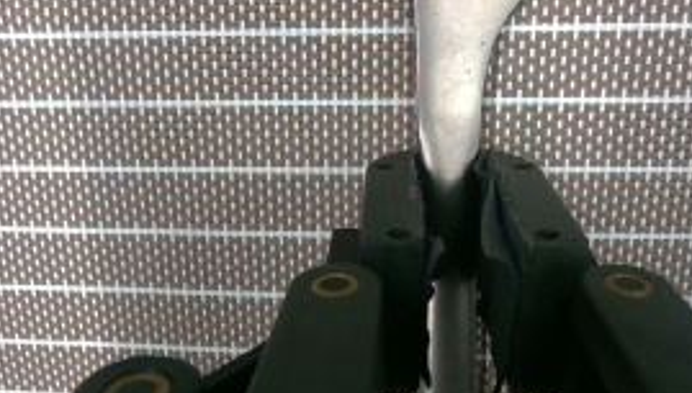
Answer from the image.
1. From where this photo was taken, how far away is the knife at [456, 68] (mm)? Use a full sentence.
In camera coordinates, the knife at [456, 68] has a depth of 91 millimetres.
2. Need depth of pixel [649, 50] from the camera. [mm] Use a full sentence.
The camera is separated from pixel [649, 50] by 97 millimetres.
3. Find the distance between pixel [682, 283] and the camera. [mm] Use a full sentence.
Pixel [682, 283] appears at a camera distance of 105 millimetres.
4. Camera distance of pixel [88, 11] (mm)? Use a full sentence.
The range from the camera to pixel [88, 11] is 113 millimetres.
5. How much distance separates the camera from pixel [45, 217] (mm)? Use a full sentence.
The estimated depth of pixel [45, 217] from the camera is 125 millimetres.
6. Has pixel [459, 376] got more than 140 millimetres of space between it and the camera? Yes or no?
no
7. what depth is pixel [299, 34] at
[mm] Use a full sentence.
Pixel [299, 34] has a depth from the camera of 107 millimetres.
